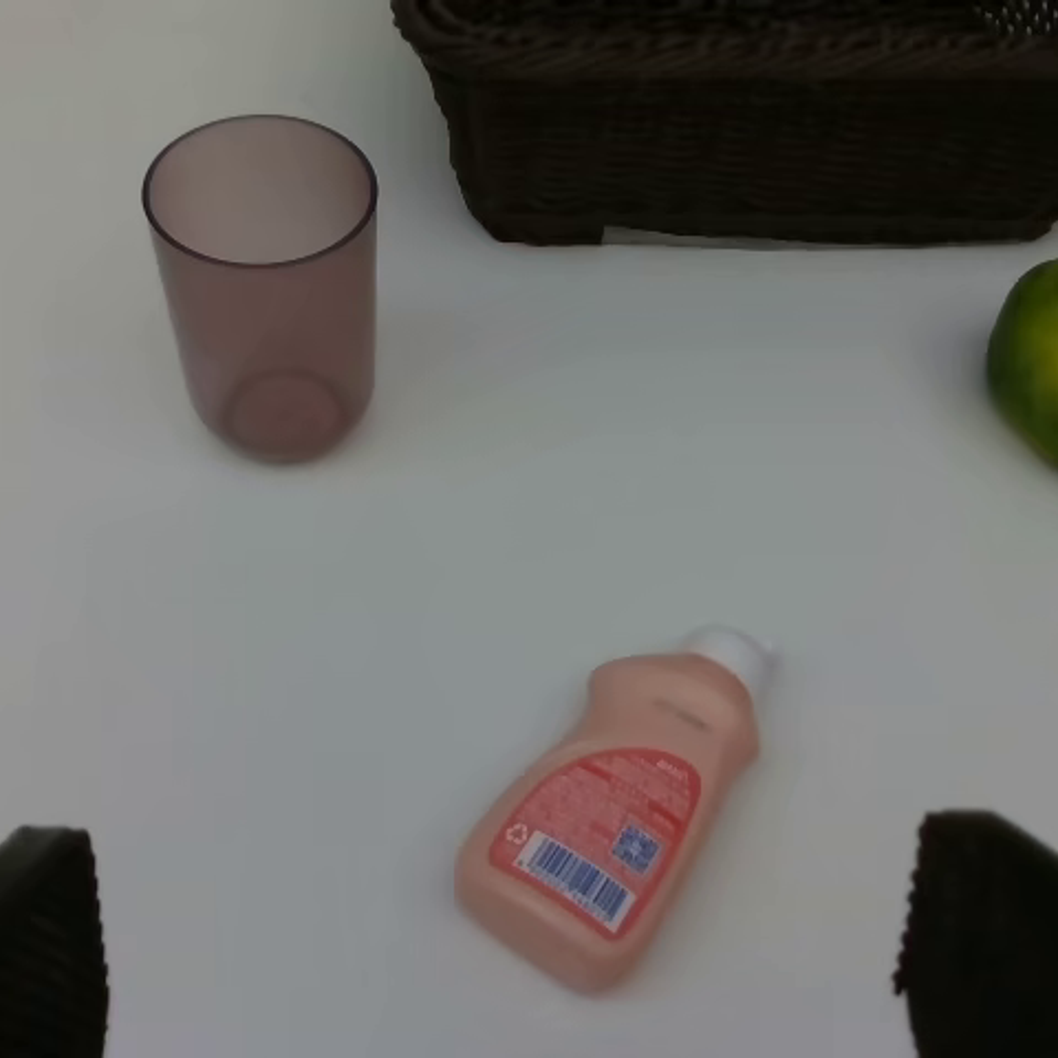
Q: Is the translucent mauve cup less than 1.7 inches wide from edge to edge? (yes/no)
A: no
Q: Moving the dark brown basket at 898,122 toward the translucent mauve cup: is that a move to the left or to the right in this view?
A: left
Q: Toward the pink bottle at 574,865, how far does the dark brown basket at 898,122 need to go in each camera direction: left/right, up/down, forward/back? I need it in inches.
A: left by 5, then down by 9, then back by 5
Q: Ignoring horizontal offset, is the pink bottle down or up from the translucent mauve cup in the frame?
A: down
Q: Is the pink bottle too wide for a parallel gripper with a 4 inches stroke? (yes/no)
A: no
